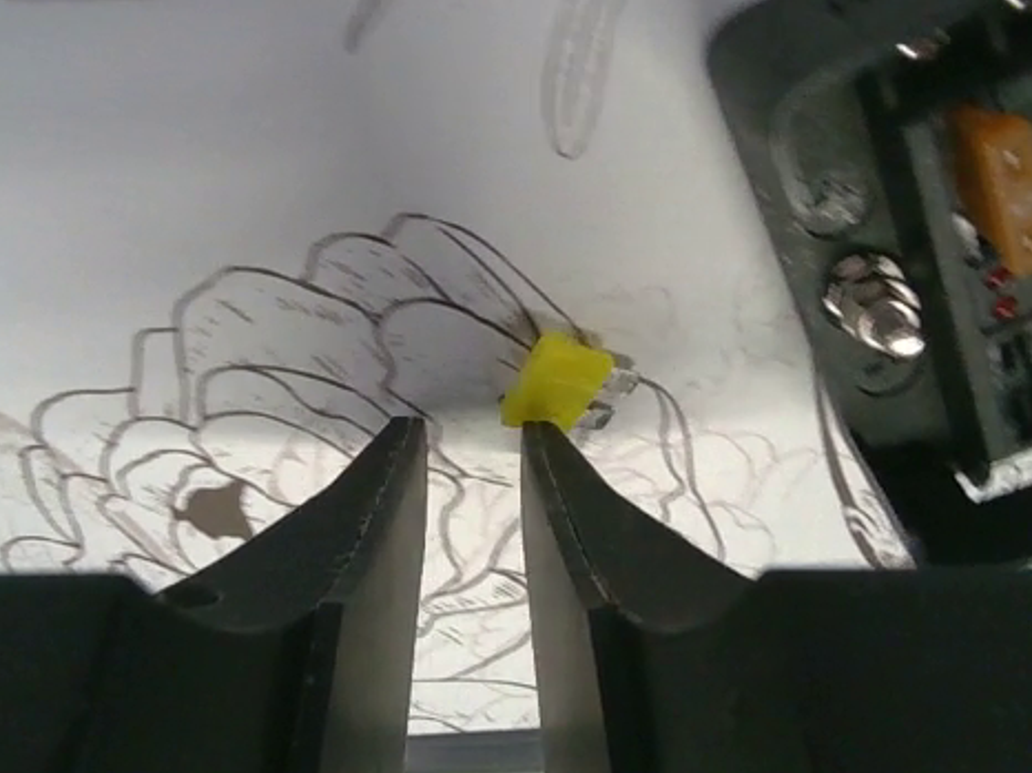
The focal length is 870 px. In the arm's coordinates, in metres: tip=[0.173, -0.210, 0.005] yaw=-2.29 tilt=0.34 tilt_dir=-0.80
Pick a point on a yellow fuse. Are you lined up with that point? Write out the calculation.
Yellow fuse: at (570, 384)
Where the gripper would land: (443, 427)
Gap right in the picture: about 0.021 m
Gap up in the picture: about 0.011 m
Picture right, in the arm's axes = (cos(yaw), sin(yaw)) = (cos(-2.29), sin(-2.29)) = (-0.659, -0.752)
Picture up, in the arm's axes = (-sin(yaw), cos(yaw)) = (0.752, -0.659)
Move = gap right * picture right + gap up * picture up = 0.021 * (-0.659, -0.752) + 0.011 * (0.752, -0.659) = (-0.006, -0.023) m
New position = tip + move = (0.173, -0.210) + (-0.006, -0.023) = (0.167, -0.233) m
Distance to move = sqrt((-0.006)^2 + (-0.023)^2) = 0.024 m
Lined up (within 0.02 m)? 0.024 >= 0.02, so no
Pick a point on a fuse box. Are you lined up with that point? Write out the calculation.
Fuse box: at (953, 107)
Where the gripper would land: (443, 427)
Gap right in the picture: about 0.059 m
Gap up in the picture: about 0.063 m
Picture right, in the arm's axes = (cos(yaw), sin(yaw)) = (cos(-2.29), sin(-2.29)) = (-0.659, -0.752)
Picture up, in the arm's axes = (-sin(yaw), cos(yaw)) = (0.752, -0.659)
Move = gap right * picture right + gap up * picture up = 0.059 * (-0.659, -0.752) + 0.063 * (0.752, -0.659) = (0.008, -0.086) m
New position = tip + move = (0.173, -0.210) + (0.008, -0.086) = (0.181, -0.296) m
Distance to move = sqrt(0.008^2 + (-0.086)^2) = 0.086 m
Lined up (within 0.02 m)? 0.086 >= 0.02, so no
